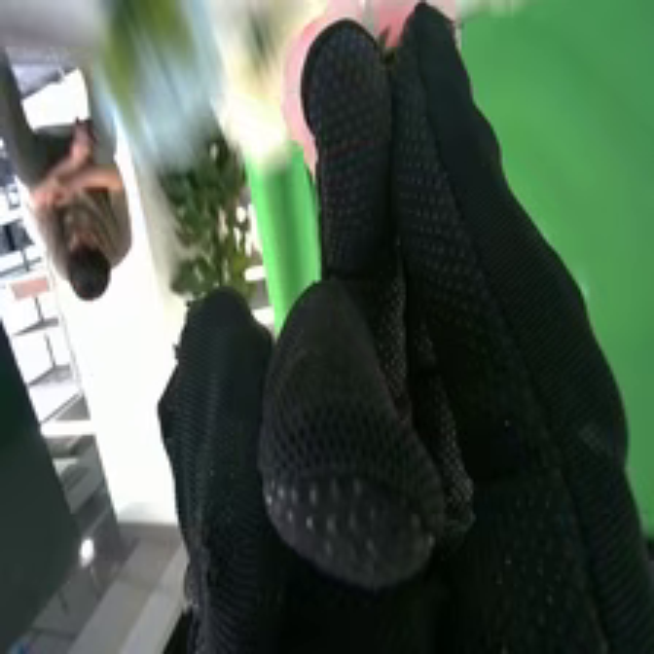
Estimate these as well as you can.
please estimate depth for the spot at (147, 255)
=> 266.4 centimeters
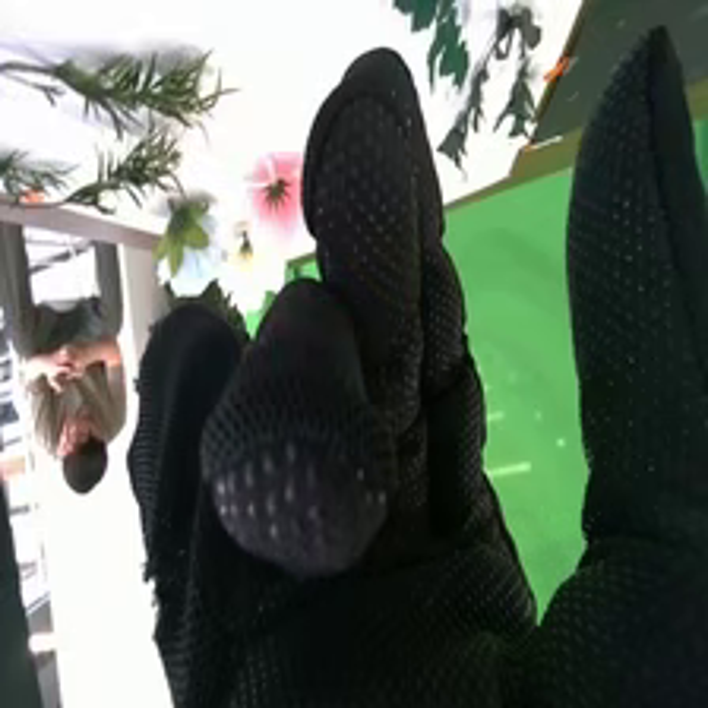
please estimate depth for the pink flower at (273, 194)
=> 23.9 centimeters
